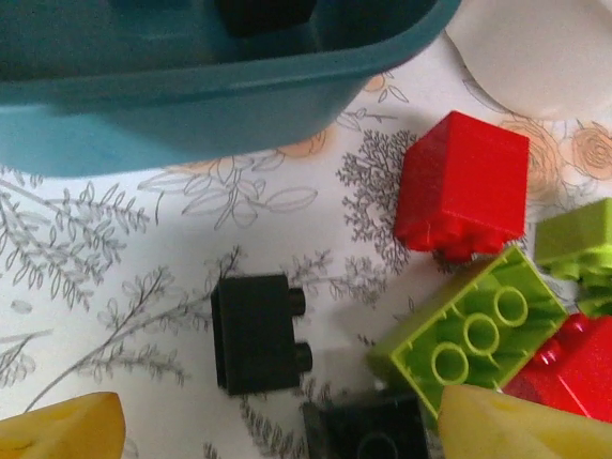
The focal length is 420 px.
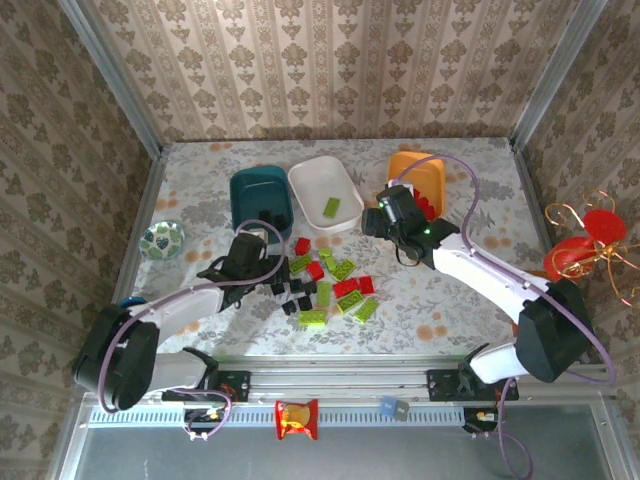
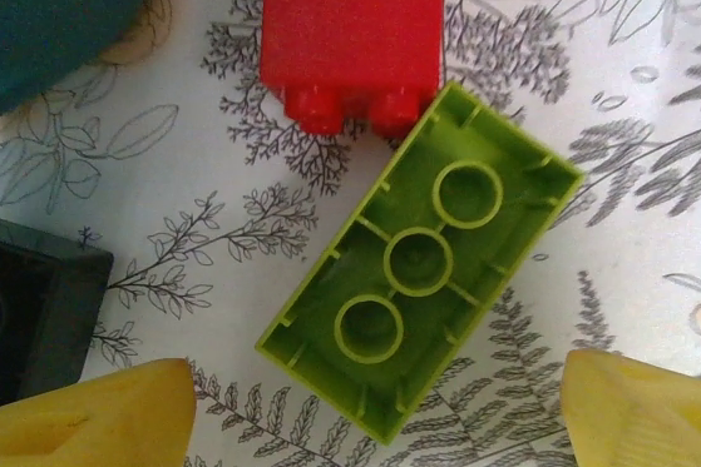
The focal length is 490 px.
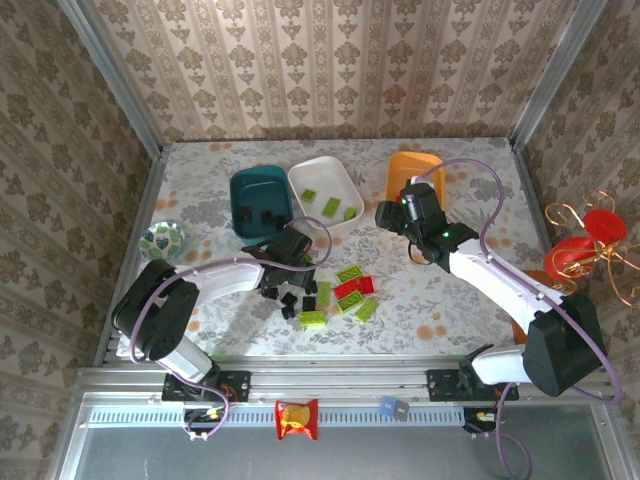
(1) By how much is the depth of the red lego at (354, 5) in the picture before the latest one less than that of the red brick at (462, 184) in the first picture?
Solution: 2.0 inches
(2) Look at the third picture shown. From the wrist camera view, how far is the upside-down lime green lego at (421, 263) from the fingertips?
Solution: ~1.0 inches
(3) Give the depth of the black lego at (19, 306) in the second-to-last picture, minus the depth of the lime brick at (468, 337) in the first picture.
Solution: -1.5 inches
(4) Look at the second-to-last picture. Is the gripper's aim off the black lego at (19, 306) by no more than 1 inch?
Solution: No
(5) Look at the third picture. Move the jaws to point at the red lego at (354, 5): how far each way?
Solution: Left by 0.2 inches, up by 2.6 inches
